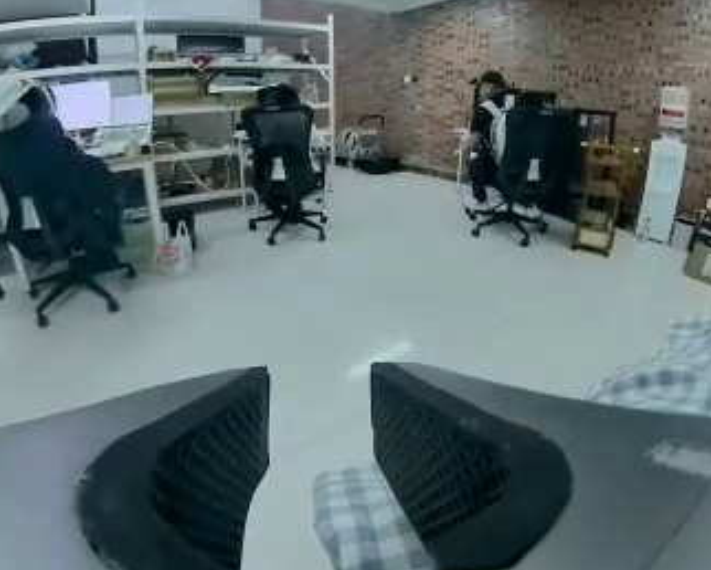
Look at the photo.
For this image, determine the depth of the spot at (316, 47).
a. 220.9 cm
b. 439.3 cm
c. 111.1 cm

b

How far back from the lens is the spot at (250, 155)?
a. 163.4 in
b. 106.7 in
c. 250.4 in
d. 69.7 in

b

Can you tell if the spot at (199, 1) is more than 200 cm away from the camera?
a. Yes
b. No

a

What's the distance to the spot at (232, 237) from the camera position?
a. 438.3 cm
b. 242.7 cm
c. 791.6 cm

b

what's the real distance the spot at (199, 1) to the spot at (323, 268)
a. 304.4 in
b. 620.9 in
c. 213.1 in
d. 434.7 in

c

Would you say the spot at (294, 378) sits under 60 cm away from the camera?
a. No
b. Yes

a

